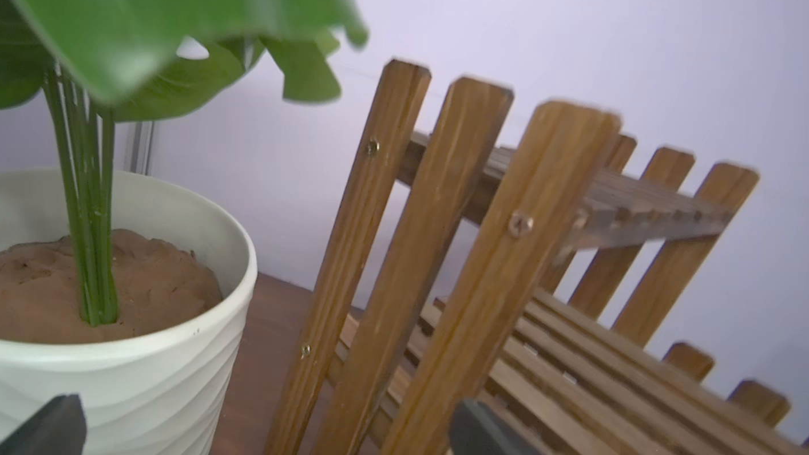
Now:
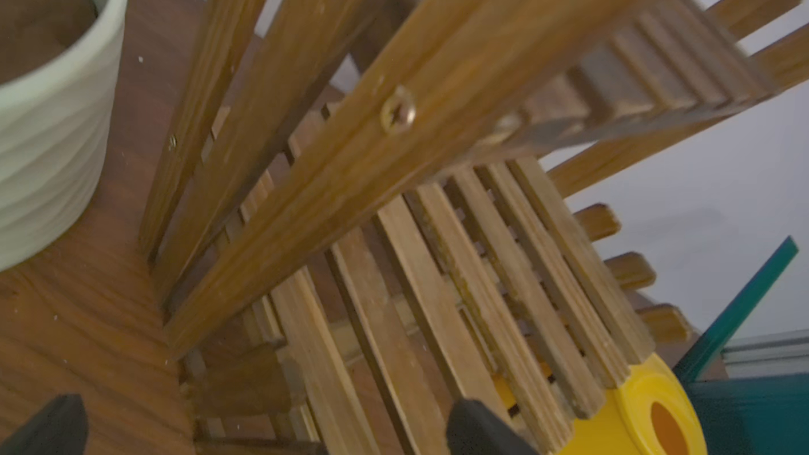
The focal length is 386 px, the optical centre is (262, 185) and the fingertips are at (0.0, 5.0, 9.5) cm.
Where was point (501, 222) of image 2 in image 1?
[605, 376]
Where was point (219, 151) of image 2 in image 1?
[368, 325]
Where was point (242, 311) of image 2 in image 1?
out of view
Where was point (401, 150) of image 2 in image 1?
[532, 243]
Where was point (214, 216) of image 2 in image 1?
[373, 392]
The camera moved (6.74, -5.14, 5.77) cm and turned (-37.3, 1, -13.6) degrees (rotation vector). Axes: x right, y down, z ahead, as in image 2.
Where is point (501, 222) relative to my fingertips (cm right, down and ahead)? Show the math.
In image 1: (605, 376)
Lens distortion: small, but non-square pixels can throw off triangulation
Depth by eye: about 25.9 cm
Right of the camera: about 16.0 cm
Down from the camera: about 2.2 cm
From the fingertips = (right, down, depth) - fingertips = (16.0, 2.2, 25.9) - (0.0, 5.0, 9.5) = (16.0, -2.8, 16.4) cm
Between the fingers? no
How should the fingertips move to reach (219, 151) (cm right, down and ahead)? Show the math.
In image 1: (368, 325)
Lens distortion: small
Corrected for the turn = (368, 325) rotated by (37.3, -1, 13.6) degrees = (353, 87)
Parallax in x = 353 - 219 = 134 px
Pixels from centre = 353 - 262 = 91 px
Depth = (focal length * move right - pixels from centre * move ahead) / parallax = (386 * 6.74 - 91 * 5.77) / 134 = (2601.64 - 525.07) / 134 = 2076.57 / 134 = 15.5 cm
Right of the camera = (x - centre x) * depth / focal length = (219 - 262) * 15.5 / 386 = -1.7 cm
Down from the camera = (y - centre y) * depth / focal length = (151 - 185) * 15.5 / 386 = -1.4 cm
From the fingertips = (right, down, depth) - fingertips = (-1.7, -1.4, 15.5) - (0.0, 5.0, 9.5) = (-1.7, -6.4, 6.0) cm
Between the fingers? no
